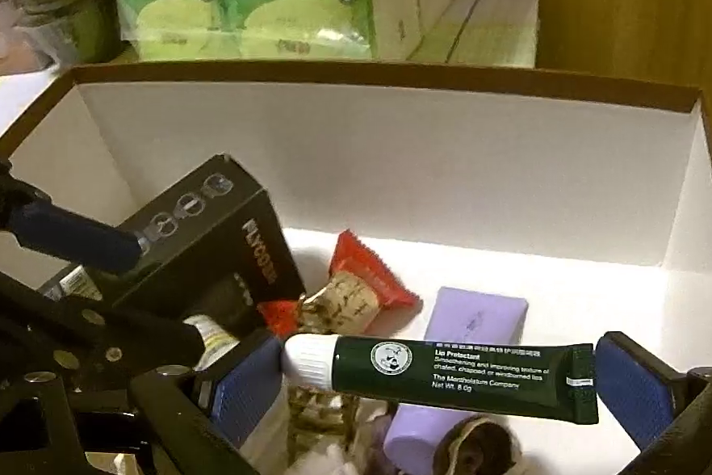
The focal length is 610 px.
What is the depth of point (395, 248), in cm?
33.7
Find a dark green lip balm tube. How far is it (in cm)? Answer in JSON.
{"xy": [456, 376], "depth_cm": 13.3}
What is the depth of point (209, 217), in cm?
25.6
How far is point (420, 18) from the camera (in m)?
0.473
